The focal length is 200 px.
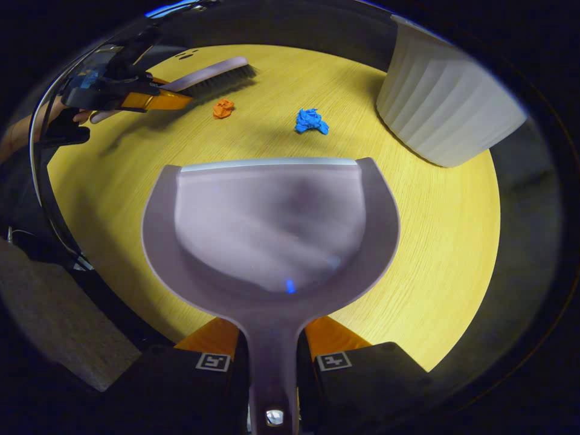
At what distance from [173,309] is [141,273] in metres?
0.06

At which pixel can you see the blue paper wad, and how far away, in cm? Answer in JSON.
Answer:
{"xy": [311, 121], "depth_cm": 21.9}

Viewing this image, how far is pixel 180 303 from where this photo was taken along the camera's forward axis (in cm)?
16.6

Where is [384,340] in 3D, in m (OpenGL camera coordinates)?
(0.117, -0.161, -0.163)

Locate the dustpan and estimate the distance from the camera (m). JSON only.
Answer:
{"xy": [269, 224], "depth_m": 0.171}

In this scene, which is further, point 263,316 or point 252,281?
point 252,281

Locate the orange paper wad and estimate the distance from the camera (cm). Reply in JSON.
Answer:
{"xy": [223, 108], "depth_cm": 22.4}

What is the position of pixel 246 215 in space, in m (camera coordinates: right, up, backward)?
(-0.039, 0.002, -0.172)

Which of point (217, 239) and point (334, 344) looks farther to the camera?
point (217, 239)

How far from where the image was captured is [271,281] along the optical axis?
0.15 m

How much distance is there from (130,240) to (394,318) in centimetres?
33.7

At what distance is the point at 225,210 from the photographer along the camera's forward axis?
17.1cm

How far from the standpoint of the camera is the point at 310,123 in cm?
22.1

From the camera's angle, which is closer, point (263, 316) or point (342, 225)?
point (263, 316)

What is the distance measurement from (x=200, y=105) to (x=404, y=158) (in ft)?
1.09

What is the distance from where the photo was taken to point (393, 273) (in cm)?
18.8

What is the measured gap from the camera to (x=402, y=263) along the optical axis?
0.626 feet

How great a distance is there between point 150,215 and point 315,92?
1.036 ft

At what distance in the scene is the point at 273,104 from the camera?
0.25 m

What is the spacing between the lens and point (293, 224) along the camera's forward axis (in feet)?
0.56
